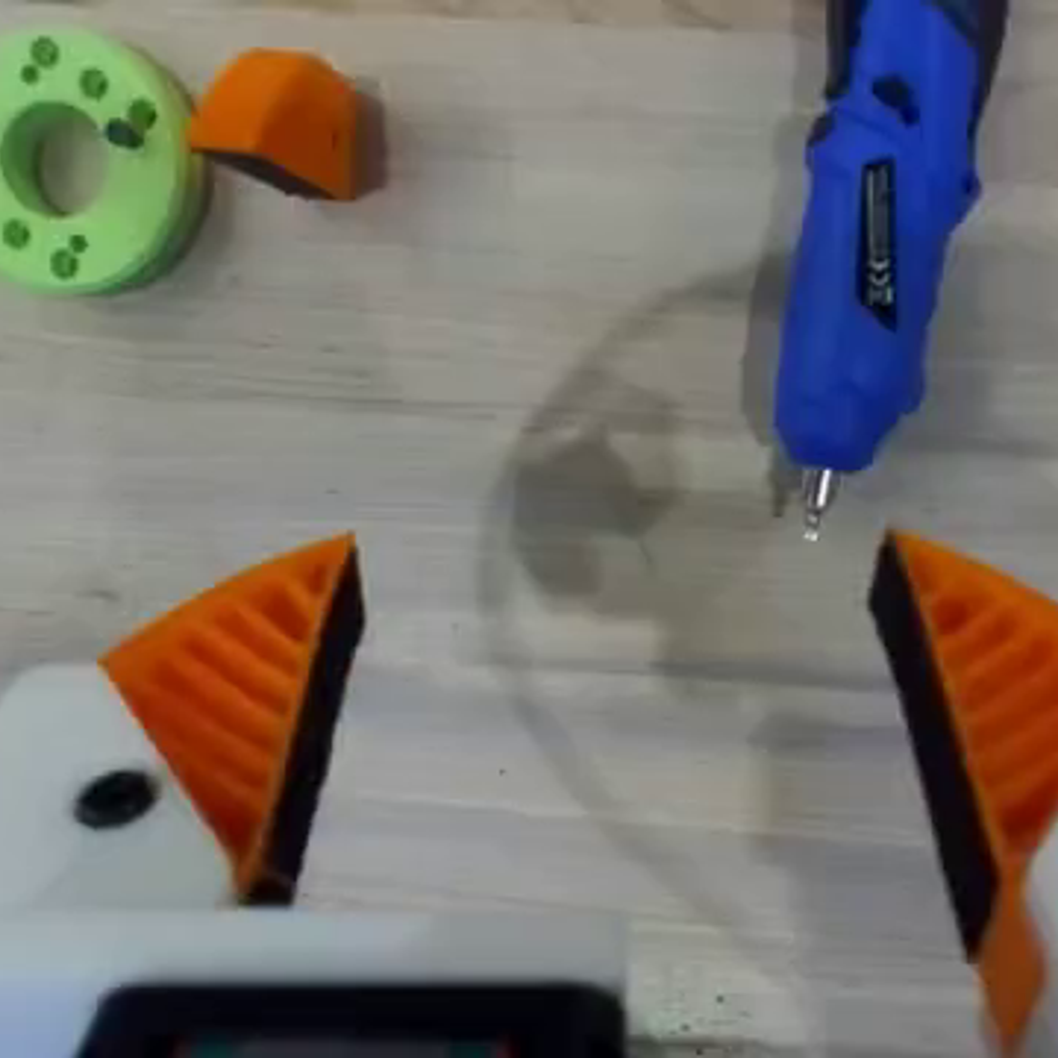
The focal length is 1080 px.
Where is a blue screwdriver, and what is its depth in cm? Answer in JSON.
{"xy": [894, 192], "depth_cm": 32.4}
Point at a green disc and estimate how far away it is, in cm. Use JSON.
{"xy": [45, 77], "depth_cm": 35.9}
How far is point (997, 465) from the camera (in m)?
0.376
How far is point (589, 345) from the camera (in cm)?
37.9
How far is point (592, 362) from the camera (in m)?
0.380
